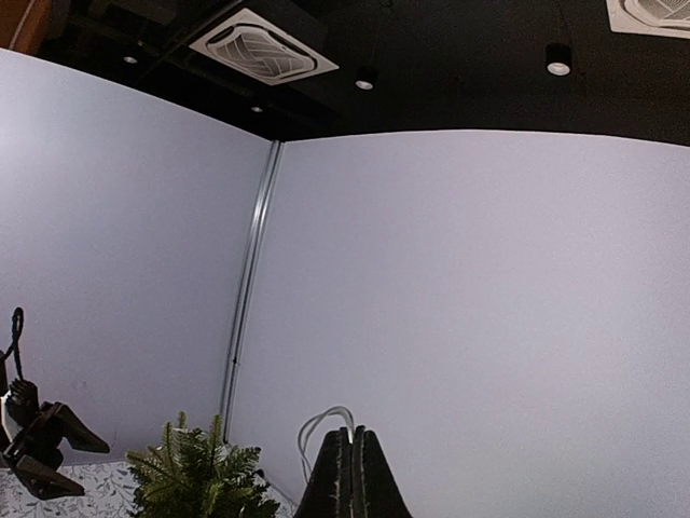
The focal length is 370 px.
> Distance from camera to pixel column 313, row 219: does it exceed 0.6 m? Write 1 for yes and 0 for no.
1
> What's the z-distance of pixel column 159, row 188 from the camera? Reply in plain English.
Measured from the camera, pixel column 159, row 188 is 0.814 m away.
> What's the distance to pixel column 298, row 500 from the camera position? Reply in plain English.
Seen from the camera, pixel column 298, row 500 lies at a depth of 0.822 m.
> From where the camera stands, is pixel column 639, row 225 or pixel column 616, row 67 closer? Reply in plain English.
Comparing how far pixel column 639, row 225 and pixel column 616, row 67 are from the camera, the nearer is pixel column 639, row 225.
> What is the range offset of pixel column 242, row 46 behind pixel column 308, row 235? Reply in plain English.
The distance from the camera to pixel column 242, row 46 minus the distance to pixel column 308, row 235 comes out to 1.560 m.
